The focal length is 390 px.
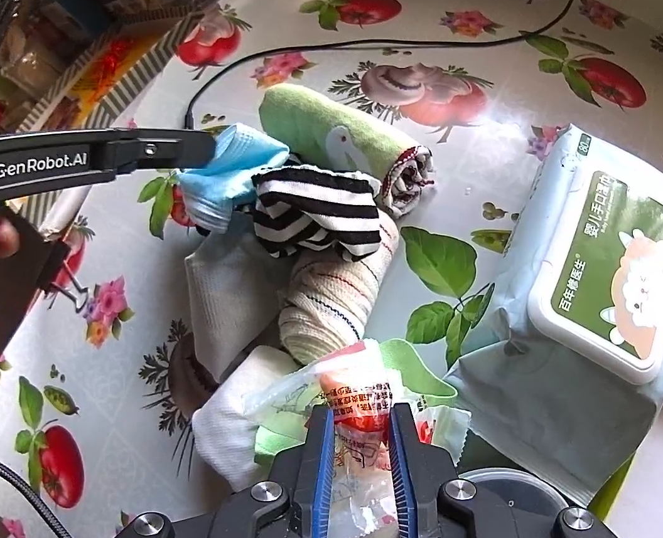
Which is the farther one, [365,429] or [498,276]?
[498,276]

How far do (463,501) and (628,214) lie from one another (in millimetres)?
143

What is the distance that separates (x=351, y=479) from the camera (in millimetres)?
115

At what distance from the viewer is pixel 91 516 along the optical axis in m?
0.200

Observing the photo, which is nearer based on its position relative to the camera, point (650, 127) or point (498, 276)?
point (498, 276)

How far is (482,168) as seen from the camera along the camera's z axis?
0.754ft

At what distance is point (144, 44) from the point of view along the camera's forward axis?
16.86 inches

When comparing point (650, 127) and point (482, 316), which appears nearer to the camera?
point (482, 316)

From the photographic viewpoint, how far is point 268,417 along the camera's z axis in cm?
15.1

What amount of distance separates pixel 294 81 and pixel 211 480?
307 mm

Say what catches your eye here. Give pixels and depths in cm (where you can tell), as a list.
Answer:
- rolled green towel (338, 138): 20.2 cm
- clear wrapped packet (358, 423)

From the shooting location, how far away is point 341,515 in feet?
0.378

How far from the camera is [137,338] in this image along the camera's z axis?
24.3 centimetres

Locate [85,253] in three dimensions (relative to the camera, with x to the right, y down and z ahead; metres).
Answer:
(-0.218, -0.021, 0.293)

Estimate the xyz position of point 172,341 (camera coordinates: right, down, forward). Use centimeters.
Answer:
(-10.5, 4.5, 23.5)

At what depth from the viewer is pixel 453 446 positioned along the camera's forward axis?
0.409ft

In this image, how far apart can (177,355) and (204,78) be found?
26.4cm

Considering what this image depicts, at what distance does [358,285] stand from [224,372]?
0.084m
